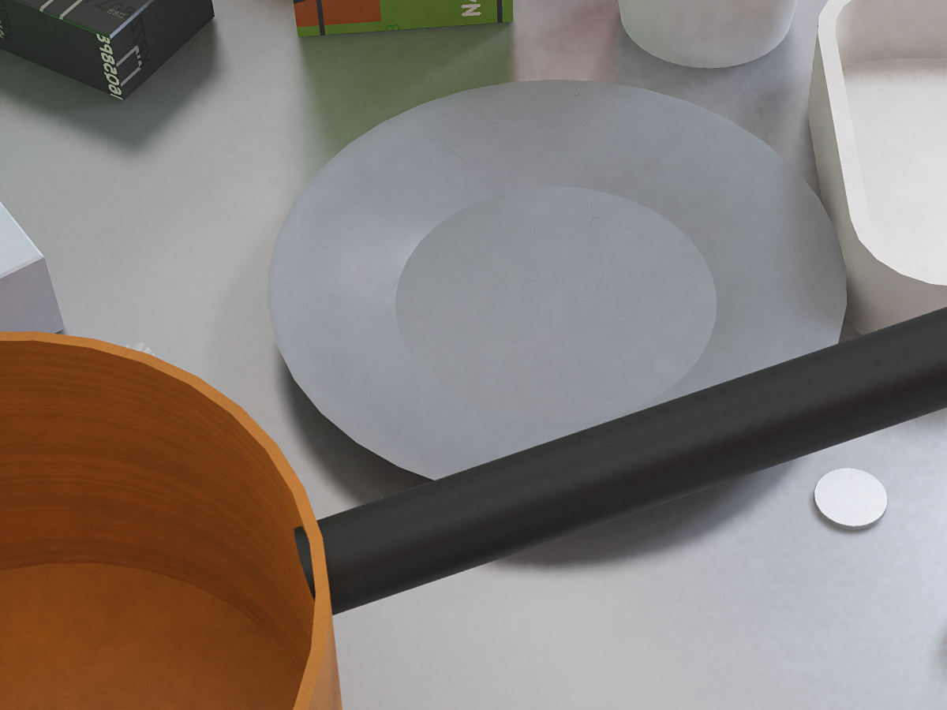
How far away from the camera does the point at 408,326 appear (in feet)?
1.939

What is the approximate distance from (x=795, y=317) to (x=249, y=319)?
0.169m

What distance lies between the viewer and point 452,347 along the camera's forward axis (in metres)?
0.585

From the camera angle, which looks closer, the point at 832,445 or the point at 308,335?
the point at 832,445

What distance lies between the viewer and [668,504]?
54.8cm

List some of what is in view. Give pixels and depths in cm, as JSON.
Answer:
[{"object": "coin", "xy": [850, 498], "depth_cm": 54.5}]

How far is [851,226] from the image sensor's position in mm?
573

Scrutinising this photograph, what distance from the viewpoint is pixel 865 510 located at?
54.2 cm

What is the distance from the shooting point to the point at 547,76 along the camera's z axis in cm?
67.3

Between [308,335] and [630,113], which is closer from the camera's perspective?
[308,335]

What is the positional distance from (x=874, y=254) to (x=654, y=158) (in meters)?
0.094

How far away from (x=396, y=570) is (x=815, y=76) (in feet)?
0.934

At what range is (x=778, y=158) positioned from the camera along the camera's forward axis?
616mm

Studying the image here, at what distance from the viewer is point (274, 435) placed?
57.0 centimetres

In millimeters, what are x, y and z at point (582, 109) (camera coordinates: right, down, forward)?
(36, -82, 639)

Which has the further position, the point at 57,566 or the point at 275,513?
the point at 57,566

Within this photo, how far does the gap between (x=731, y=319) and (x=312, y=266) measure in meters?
0.130

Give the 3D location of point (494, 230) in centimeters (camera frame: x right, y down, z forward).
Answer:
(0.7, -4.0, 61.7)
